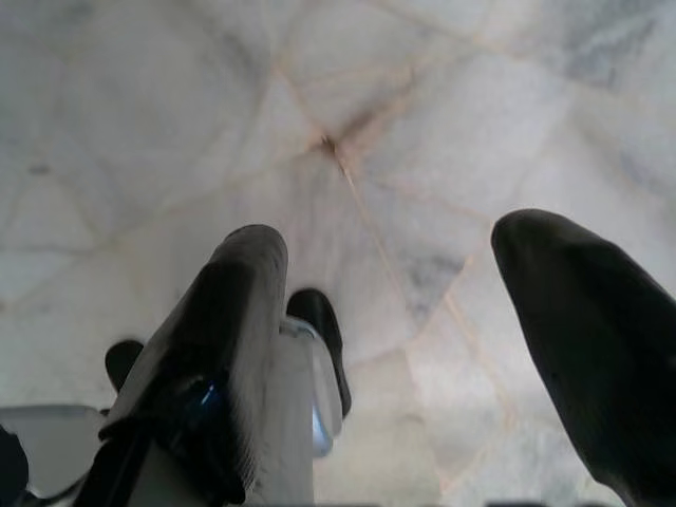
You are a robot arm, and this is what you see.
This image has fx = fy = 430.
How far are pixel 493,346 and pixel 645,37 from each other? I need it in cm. 48.6
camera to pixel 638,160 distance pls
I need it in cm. 59.3
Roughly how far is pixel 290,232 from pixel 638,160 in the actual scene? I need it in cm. 50.3
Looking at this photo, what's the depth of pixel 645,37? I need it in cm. 59.8
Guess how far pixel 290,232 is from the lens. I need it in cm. 62.2
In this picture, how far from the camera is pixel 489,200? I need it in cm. 60.4
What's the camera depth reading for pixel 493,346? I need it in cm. 59.8
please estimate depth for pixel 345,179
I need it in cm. 61.9
